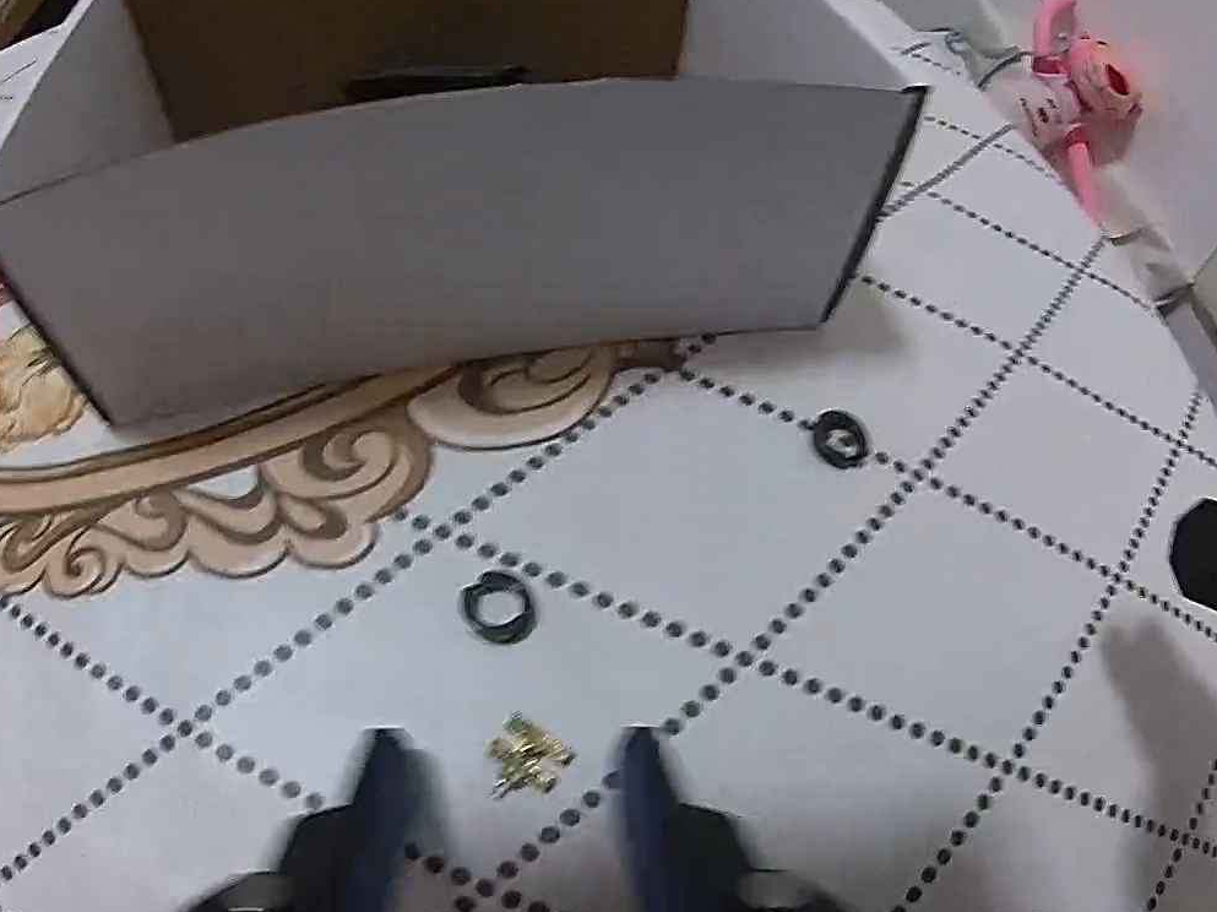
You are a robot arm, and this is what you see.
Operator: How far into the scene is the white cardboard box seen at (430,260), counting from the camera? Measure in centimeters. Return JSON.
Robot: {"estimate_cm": 13.1}
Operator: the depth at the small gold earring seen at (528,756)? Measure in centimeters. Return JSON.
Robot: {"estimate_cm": 12.6}
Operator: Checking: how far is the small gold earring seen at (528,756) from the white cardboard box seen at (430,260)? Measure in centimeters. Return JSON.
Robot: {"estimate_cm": 9.1}
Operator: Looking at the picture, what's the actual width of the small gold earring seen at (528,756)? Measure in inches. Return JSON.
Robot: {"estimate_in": 0.5}
